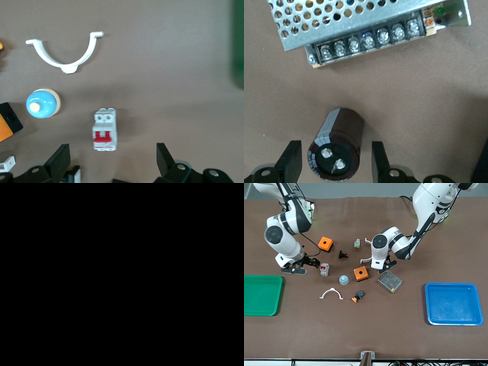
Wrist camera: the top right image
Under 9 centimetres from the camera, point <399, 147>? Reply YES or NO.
NO
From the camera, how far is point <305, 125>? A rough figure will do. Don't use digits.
Seventeen centimetres
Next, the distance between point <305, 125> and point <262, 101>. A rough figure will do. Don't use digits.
Four centimetres
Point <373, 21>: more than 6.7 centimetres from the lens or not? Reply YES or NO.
YES
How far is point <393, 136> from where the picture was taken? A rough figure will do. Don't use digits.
Seventeen centimetres
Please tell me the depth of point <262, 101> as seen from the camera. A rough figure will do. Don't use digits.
Seventeen centimetres
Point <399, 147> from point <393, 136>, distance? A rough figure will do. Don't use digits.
One centimetre
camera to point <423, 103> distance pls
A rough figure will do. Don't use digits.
Seventeen centimetres
